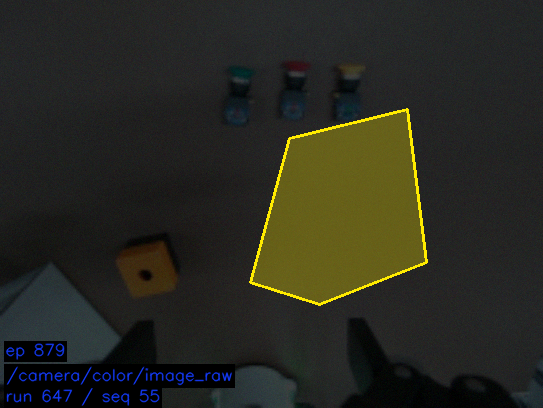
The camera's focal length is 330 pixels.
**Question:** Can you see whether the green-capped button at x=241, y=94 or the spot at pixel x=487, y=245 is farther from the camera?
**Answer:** I'd go with the spot at pixel x=487, y=245.

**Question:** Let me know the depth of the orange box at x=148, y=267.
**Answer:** Maybe 51.6 centimetres.

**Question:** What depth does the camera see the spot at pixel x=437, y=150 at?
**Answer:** Roughly 53.9 centimetres from the viewpoint.

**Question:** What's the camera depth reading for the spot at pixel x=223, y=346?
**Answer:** Around 67.8 centimetres.

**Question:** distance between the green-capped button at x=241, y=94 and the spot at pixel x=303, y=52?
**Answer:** About 10.7 centimetres, straight-line.

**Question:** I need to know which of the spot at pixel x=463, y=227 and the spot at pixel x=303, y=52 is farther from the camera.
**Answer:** The spot at pixel x=463, y=227, by depth.

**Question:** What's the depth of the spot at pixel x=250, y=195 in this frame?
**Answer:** Somewhere near 54.8 centimetres.

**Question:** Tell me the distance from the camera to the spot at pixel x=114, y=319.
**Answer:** Estimated at 62.8 centimetres.

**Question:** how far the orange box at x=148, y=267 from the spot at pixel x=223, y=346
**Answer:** About 26.9 centimetres.

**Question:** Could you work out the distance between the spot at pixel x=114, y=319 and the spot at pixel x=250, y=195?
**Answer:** They're about 36.5 centimetres apart.

